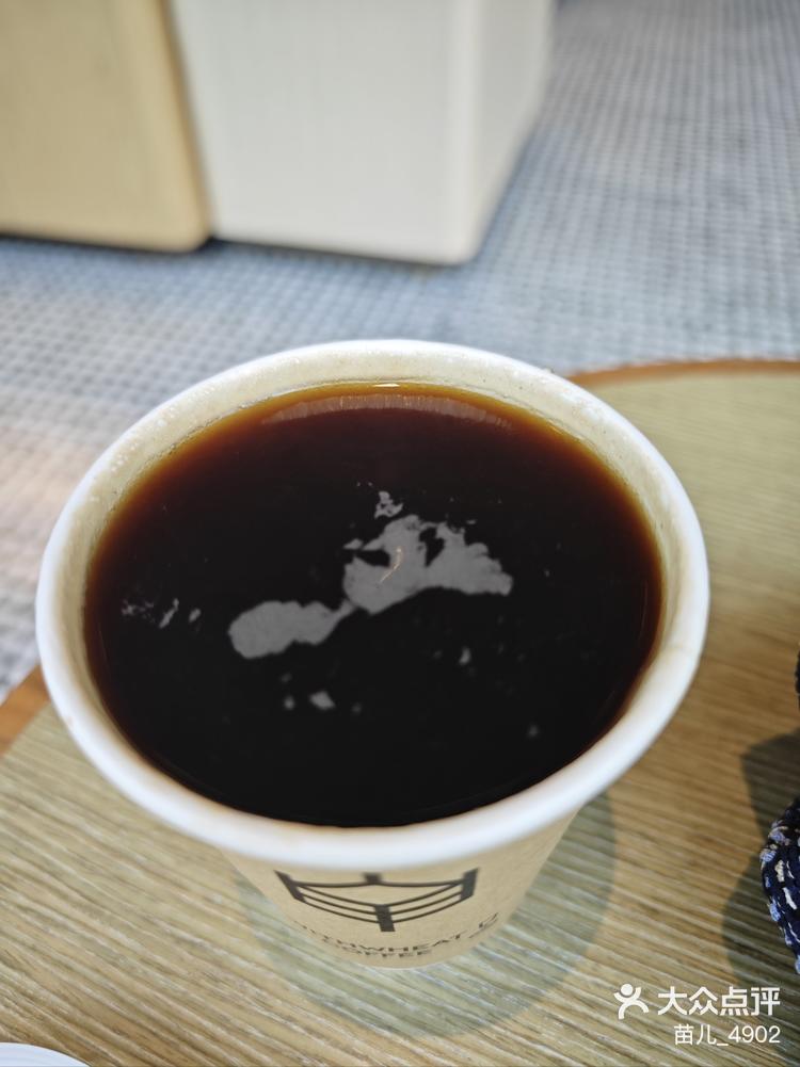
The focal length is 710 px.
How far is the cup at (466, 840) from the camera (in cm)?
13.2
